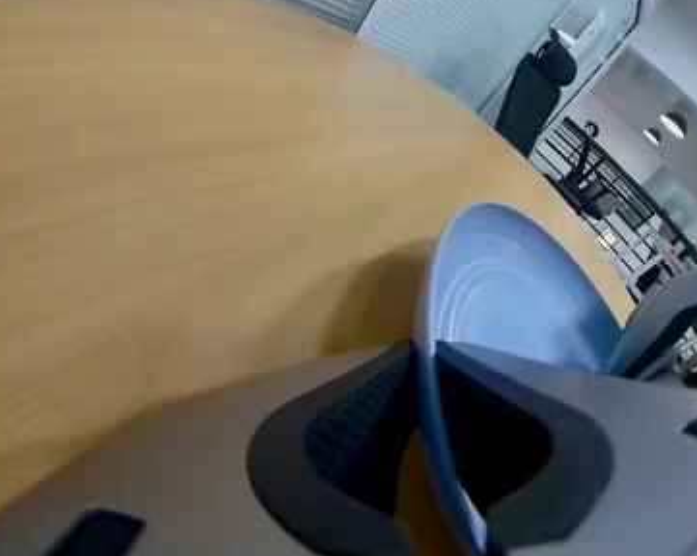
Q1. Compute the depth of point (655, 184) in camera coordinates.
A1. Around 10.4 feet

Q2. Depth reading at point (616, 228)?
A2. Around 8.7 feet

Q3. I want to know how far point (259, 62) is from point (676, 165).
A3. Around 20.6 feet

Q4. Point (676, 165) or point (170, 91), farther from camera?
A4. Point (676, 165)

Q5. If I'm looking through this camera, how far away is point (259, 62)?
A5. Around 0.8 feet

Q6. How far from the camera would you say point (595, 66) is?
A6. Around 5.9 feet

